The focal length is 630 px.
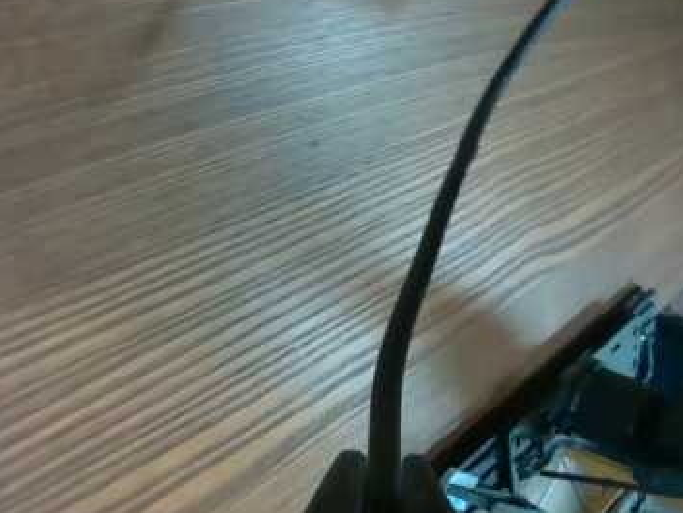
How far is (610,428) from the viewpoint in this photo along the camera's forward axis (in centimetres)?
47.1

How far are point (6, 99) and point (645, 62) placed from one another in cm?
47.2

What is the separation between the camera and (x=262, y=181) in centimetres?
30.2

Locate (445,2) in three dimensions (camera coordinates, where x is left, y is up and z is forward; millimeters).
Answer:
(-59, 142, 349)

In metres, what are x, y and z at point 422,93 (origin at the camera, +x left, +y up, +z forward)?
(-0.047, 0.092, 0.354)

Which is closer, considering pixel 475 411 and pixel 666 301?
pixel 475 411

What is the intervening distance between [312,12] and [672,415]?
1.200 feet

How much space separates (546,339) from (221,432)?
29.4 centimetres

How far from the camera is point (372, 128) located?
0.336m

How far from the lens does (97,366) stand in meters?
0.273

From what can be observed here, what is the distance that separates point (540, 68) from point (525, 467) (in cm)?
30.0

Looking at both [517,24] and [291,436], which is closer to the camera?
[291,436]

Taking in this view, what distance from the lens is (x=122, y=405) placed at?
284mm

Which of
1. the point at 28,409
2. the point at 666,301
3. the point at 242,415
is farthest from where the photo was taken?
the point at 666,301

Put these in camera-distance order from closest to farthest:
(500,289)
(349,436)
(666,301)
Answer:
(349,436)
(500,289)
(666,301)

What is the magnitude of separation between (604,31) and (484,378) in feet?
0.896

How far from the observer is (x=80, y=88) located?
0.243m

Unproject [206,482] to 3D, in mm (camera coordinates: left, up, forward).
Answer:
(68, -115, 323)

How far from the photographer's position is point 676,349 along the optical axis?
1.143m

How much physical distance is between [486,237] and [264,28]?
211 millimetres

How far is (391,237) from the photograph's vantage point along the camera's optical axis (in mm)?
365

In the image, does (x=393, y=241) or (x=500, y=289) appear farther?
(x=500, y=289)

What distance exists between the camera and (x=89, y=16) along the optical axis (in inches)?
9.43
